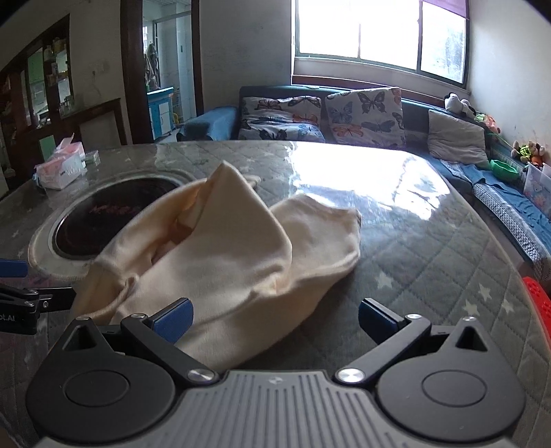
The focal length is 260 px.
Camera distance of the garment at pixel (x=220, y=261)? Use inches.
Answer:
About 8.3 inches
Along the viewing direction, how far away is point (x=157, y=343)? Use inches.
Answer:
About 2.7 inches
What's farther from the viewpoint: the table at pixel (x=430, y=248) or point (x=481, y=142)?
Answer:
Point (x=481, y=142)
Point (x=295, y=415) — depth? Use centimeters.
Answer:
About 4.6 centimeters
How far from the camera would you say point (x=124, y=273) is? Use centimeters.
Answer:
About 16.4 centimeters
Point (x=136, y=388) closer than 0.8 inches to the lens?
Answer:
No
